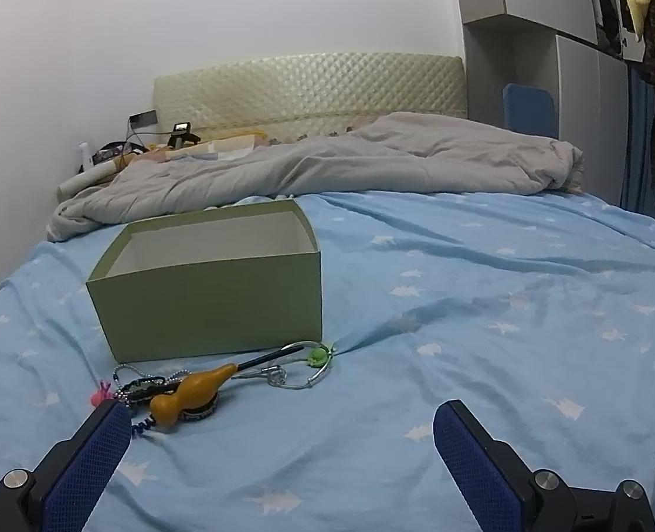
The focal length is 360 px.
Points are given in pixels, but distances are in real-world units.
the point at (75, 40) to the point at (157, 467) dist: 226 cm
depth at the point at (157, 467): 22 cm
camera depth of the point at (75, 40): 138 cm
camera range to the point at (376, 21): 169 cm
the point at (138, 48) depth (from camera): 156 cm
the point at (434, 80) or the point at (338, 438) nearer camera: the point at (338, 438)
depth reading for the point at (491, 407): 27 cm
